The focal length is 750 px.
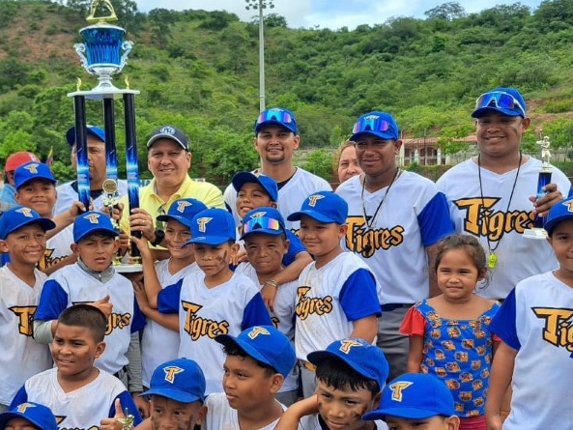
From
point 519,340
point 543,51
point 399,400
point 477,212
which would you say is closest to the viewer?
point 399,400

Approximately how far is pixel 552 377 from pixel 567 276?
18.4 inches

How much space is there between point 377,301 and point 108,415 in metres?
1.45

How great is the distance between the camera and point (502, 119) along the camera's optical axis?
13.5 feet

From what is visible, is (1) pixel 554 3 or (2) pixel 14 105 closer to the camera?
(2) pixel 14 105

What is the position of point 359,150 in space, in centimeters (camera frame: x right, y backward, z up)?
(40, -435, 36)

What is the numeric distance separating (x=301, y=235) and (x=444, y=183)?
1.01 m

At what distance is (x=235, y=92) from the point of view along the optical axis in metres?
65.1

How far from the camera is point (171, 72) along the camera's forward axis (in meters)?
67.3

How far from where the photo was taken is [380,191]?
174 inches

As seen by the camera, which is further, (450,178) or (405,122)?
(405,122)

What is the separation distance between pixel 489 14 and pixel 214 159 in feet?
168

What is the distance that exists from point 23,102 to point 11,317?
180 feet

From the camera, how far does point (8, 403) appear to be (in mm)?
3921

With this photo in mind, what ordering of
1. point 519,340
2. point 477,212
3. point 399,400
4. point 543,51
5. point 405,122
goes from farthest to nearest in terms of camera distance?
1. point 543,51
2. point 405,122
3. point 477,212
4. point 519,340
5. point 399,400

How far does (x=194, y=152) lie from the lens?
1533 inches

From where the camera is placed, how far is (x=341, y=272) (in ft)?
12.5

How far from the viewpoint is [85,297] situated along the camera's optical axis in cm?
395

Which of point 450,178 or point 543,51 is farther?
point 543,51

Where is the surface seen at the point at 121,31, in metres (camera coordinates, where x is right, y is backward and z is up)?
(-1.05, -4.77, 1.15)

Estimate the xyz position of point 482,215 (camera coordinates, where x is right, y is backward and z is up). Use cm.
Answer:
(105, -421, -2)

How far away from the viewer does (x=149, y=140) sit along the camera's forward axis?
4.95m

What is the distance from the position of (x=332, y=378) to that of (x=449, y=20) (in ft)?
275
